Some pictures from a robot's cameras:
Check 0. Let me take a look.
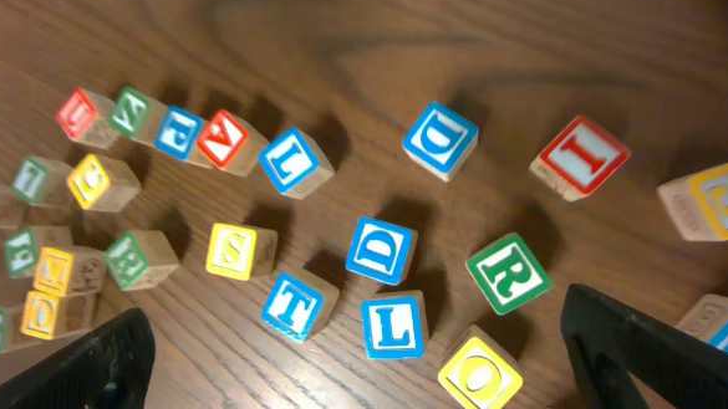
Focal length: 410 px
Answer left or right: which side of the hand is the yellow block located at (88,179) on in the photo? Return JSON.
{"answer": "left"}

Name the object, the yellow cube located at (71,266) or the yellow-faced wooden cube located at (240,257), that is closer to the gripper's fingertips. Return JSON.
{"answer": "yellow-faced wooden cube"}

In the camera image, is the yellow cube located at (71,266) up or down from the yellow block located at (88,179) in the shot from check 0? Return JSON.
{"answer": "down"}

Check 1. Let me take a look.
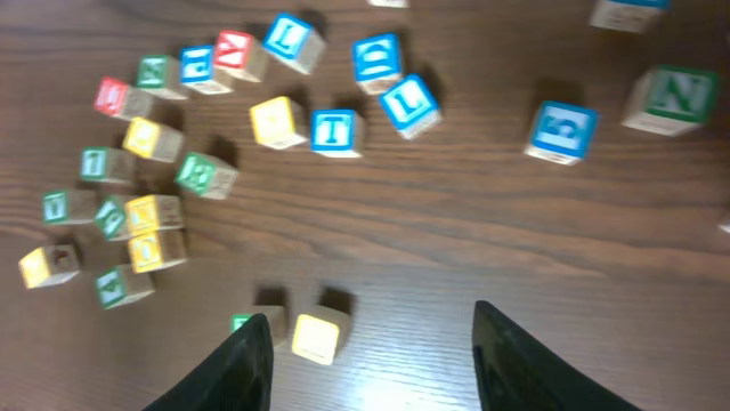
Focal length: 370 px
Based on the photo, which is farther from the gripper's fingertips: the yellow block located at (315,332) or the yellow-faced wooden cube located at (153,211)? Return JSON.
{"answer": "yellow-faced wooden cube"}

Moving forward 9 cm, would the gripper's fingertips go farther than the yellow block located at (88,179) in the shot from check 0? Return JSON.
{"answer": false}

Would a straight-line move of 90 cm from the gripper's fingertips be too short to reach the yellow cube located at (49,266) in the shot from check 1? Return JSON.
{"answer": false}

